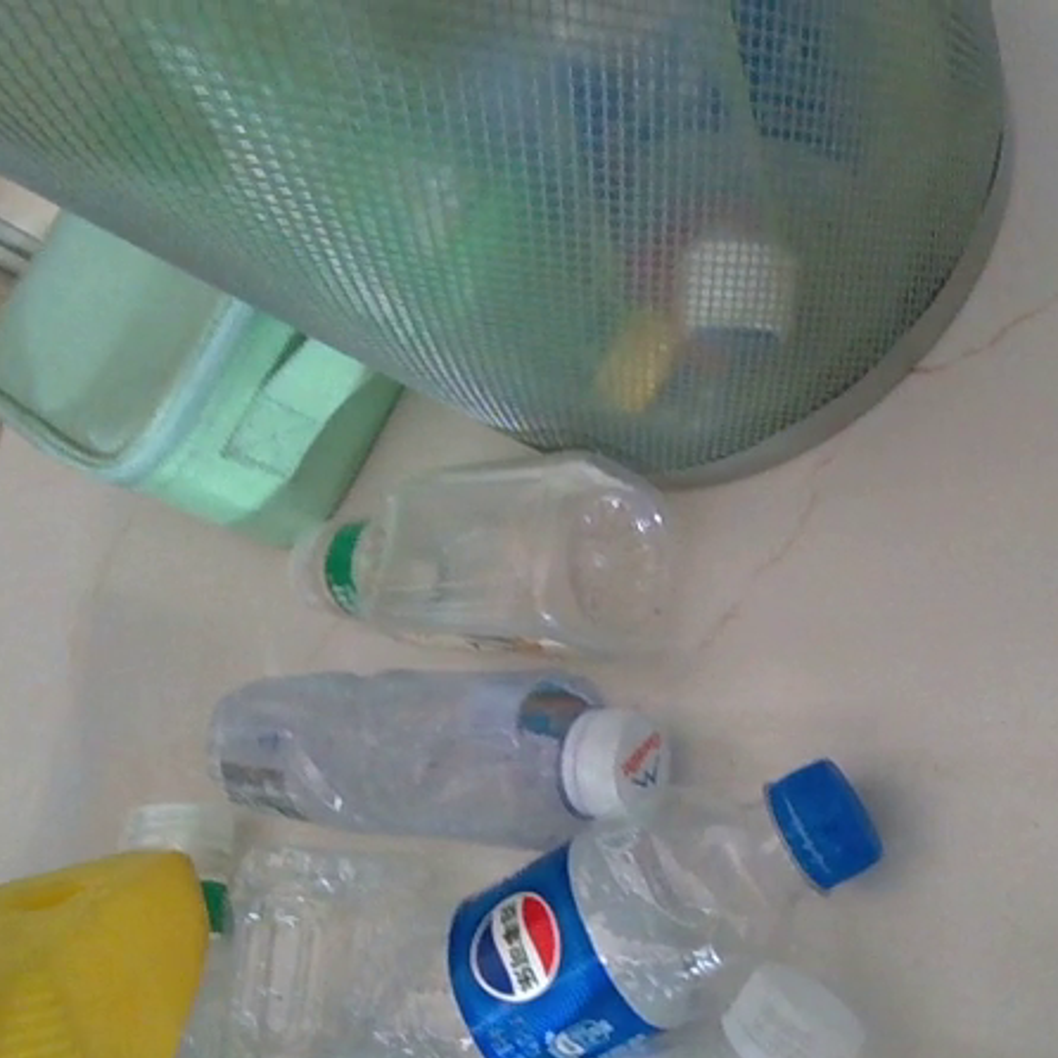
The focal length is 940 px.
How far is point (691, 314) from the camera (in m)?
0.231
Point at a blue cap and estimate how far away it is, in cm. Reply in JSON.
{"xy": [821, 817], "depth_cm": 23.2}
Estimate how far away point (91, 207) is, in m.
0.183
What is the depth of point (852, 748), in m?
0.265
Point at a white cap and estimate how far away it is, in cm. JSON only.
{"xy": [788, 1025], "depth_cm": 21.2}
